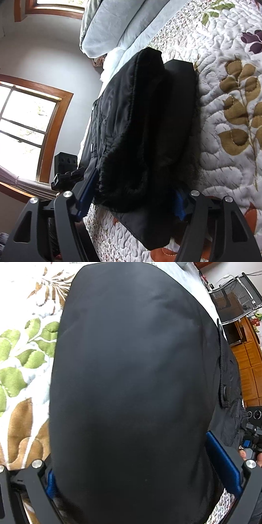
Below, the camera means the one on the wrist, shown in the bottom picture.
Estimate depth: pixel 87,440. 2.9 in
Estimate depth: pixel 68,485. 2.6 in
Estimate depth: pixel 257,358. 51.4 in
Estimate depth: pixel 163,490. 3.4 in
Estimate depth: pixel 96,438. 3.0 in
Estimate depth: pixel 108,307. 3.6 in
